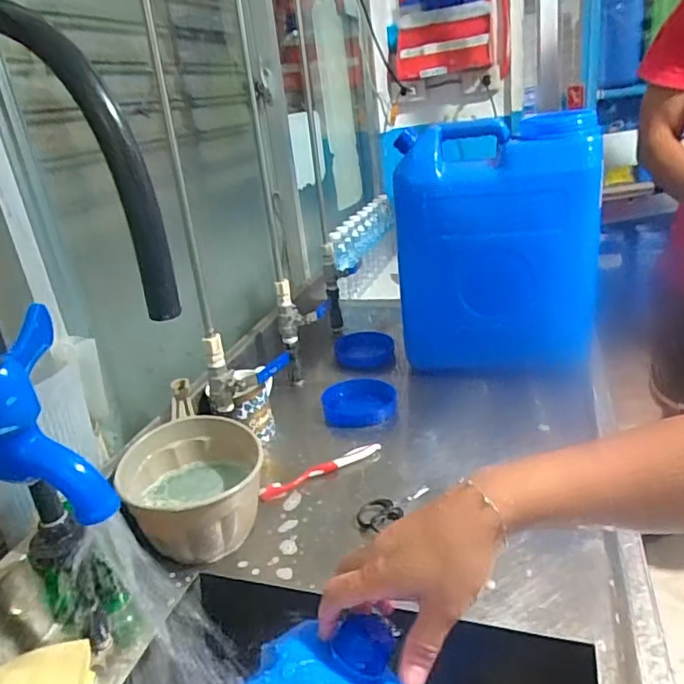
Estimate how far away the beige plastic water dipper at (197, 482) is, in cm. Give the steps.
Edges: (243, 423), (156, 551)
Physical size across the view ≈ 20.2 cm
Size in the image = √((243 − 156)² + (551 − 423)²) = 155 px
Focal length ≈ 570 px
Distance = focal length × physical size ÷ size in the image = 570 × 20.2 ÷ 155 = 74.3 cm
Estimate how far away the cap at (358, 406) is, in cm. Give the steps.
Edges: (321, 406), (397, 399)
Physical size across the view ≈ 12.5 cm
Size in the image = √((397 − 321)² + (406 − 399)²) = 76 px
Distance = focal length × physical size ÷ size in the image = 570 × 12.5 ÷ 76 = 93.8 cm
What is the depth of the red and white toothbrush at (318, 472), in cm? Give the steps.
Edges: (259, 497), (381, 446)
Physical size across the view ≈ 18.2 cm
Size in the image = √((381 − 259)² + (497 − 446)²) = 132 px
Distance = focal length × physical size ÷ size in the image = 570 × 18.2 ÷ 132 = 78.6 cm
